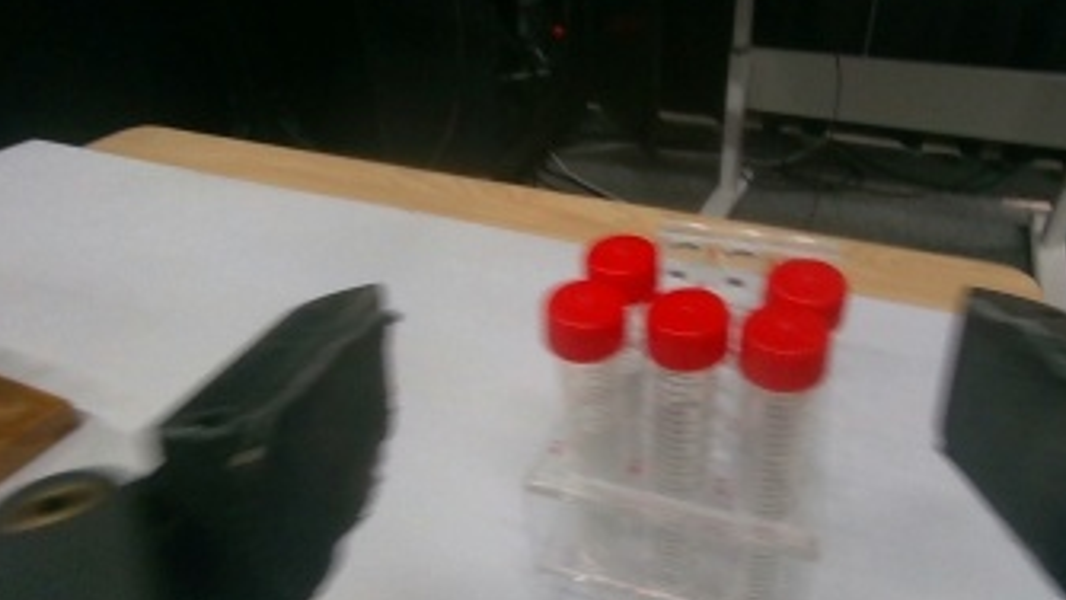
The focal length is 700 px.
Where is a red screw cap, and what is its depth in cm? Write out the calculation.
Position in the image: (786, 339)
Edges: (742, 349), (828, 349)
Apparent size = 828 - 742 = 86 px
Physical size ~ 1.9 cm
Depth = focal length * physical size / apparent size = 700 * 1.9 / 86 = 15.5 cm
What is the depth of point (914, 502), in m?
0.27
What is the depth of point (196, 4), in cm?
144.5
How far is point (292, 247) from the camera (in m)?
0.44
